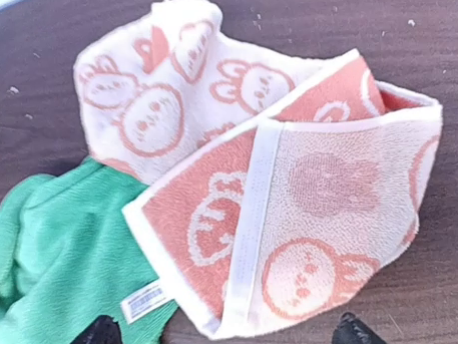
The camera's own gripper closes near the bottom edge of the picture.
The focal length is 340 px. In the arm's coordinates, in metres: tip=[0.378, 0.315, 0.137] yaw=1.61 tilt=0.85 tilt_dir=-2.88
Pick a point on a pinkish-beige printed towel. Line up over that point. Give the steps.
Pinkish-beige printed towel: at (285, 195)
Where the gripper would land: (268, 313)
Offset right in the image: about 0.015 m
Offset up in the image: about 0.067 m
Image right, in the arm's axes = (cos(yaw), sin(yaw)) = (cos(1.61), sin(1.61)) = (-0.039, 0.999)
Image up, in the arm's axes = (-sin(yaw), cos(yaw)) = (-0.999, -0.039)
Move = offset right * image right + offset up * image up = 0.015 * (-0.039, 0.999) + 0.067 * (-0.999, -0.039) = (-0.068, 0.012) m
Target = tip + move = (0.378, 0.315) + (-0.068, 0.012) = (0.310, 0.327) m
Length of the move = sqrt((-0.068)^2 + 0.012^2) = 0.069 m
Already lined up (within 0.02 m)? 0.069 >= 0.02, so no
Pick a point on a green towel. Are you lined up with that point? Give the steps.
Green towel: at (61, 260)
Where the gripper would land: (268, 313)
Offset right in the image: about -0.125 m
Offset up in the image: about 0.030 m
Image right, in the arm's axes = (cos(yaw), sin(yaw)) = (cos(1.61), sin(1.61)) = (-0.039, 0.999)
Image up, in the arm's axes = (-sin(yaw), cos(yaw)) = (-0.999, -0.039)
Move = offset right * image right + offset up * image up = -0.125 * (-0.039, 0.999) + 0.030 * (-0.999, -0.039) = (-0.025, -0.126) m
Target = tip + move = (0.378, 0.315) + (-0.025, -0.126) = (0.353, 0.189) m
Length of the move = sqrt((-0.025)^2 + (-0.126)^2) = 0.128 m
Lined up (within 0.02 m)? 0.128 >= 0.02, so no
